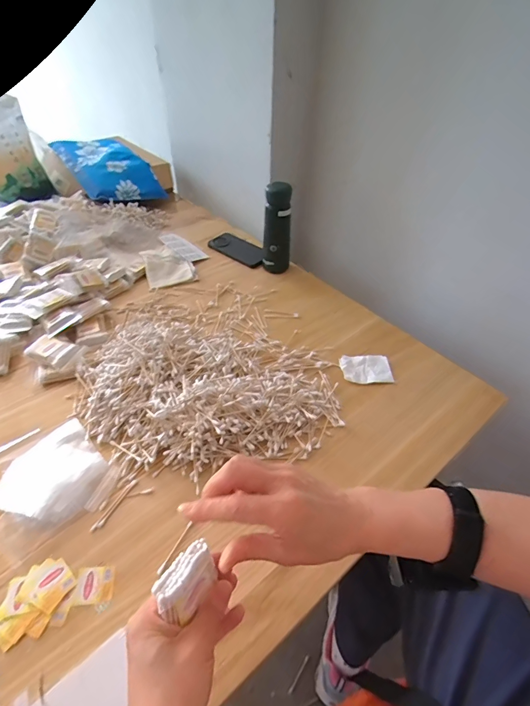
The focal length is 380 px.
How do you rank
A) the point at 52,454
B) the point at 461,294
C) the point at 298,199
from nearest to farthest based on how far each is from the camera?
the point at 52,454, the point at 461,294, the point at 298,199

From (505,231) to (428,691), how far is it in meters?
0.555

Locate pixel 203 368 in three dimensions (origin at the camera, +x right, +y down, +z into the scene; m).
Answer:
(-0.102, 0.027, 0.642)

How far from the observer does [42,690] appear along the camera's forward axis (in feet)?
1.269

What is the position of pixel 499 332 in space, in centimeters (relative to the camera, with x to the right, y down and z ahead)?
(40.1, -3.4, 65.7)

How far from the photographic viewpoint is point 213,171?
1.014 metres

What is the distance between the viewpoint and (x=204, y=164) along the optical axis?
1035mm

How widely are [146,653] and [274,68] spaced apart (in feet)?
2.870

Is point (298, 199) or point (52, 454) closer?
point (52, 454)

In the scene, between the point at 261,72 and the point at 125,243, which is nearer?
the point at 261,72

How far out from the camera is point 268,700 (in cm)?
75.9

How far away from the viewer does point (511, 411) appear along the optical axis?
28.15 inches

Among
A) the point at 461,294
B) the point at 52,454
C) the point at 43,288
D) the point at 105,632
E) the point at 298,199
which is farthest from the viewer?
the point at 298,199

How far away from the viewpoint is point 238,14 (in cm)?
74.0

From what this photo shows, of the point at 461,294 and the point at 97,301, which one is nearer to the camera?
the point at 461,294

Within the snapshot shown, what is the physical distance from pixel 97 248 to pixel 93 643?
0.748m

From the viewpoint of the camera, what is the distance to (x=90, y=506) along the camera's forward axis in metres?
0.521

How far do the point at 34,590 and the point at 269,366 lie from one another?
0.433 m

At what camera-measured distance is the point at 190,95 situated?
0.949 meters

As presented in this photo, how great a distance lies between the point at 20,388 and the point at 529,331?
2.748 ft

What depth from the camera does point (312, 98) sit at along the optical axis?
0.762 metres

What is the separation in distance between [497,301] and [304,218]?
1.517 feet

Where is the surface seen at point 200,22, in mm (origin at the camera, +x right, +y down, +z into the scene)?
(-140, -716, 831)
